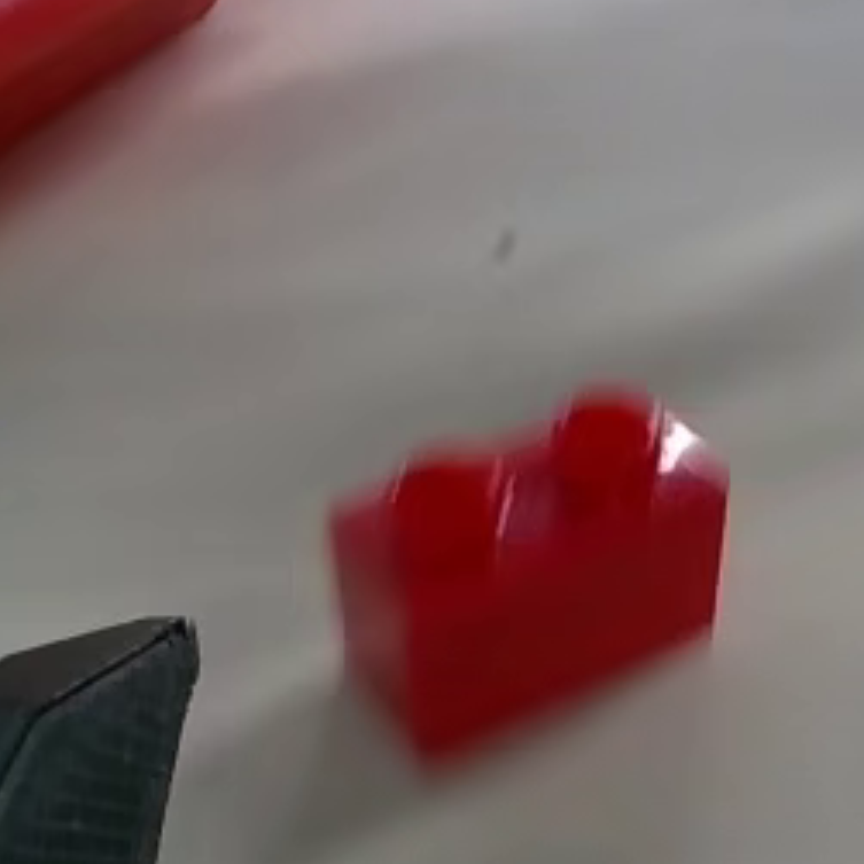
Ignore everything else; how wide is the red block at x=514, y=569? 4 centimetres
